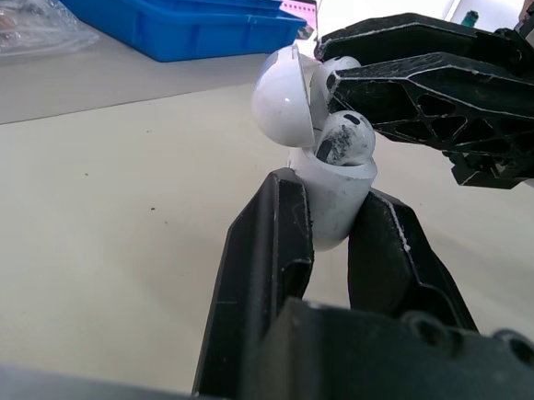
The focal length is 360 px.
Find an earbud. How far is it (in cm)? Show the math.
Pixel: (346, 144)
Endpoints: (322, 133), (375, 146)
Size in the image = √((375 − 322)² + (146 − 133)²) = 55 px
Physical size ≈ 1.3 cm
Depth = focal length × physical size / size in the image = 360 × 1.3 / 55 = 8.5 cm
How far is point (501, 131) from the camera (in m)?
0.098
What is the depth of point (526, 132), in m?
0.100
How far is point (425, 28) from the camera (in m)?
0.102
